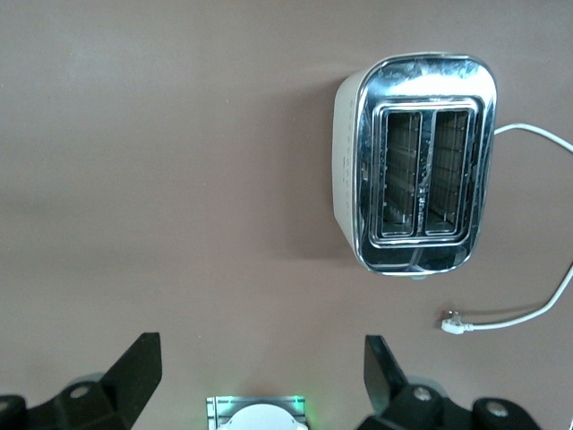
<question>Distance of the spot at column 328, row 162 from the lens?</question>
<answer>56 cm, roughly.</answer>
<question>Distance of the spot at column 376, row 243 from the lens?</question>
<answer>41 cm, roughly.</answer>
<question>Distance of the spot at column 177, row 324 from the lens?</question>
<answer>63 cm, roughly.</answer>
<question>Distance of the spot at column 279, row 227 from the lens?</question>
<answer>59 cm, roughly.</answer>
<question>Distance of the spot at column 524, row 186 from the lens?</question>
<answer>58 cm, roughly.</answer>
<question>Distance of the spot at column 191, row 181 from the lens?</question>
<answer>56 cm, roughly.</answer>
